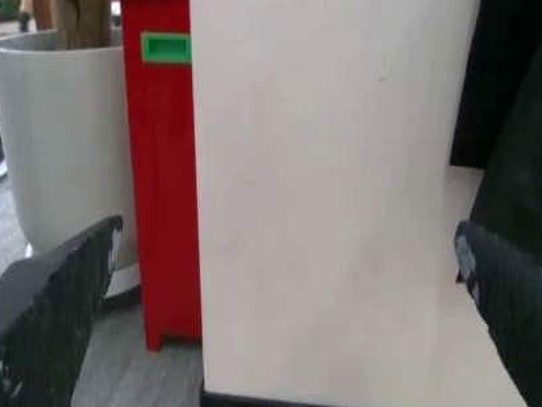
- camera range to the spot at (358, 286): 69.9 cm
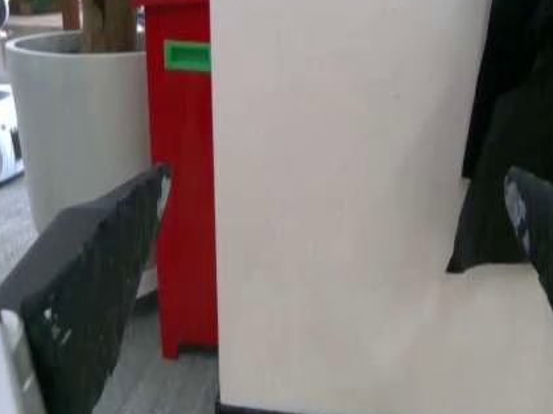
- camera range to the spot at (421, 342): 70.0 cm
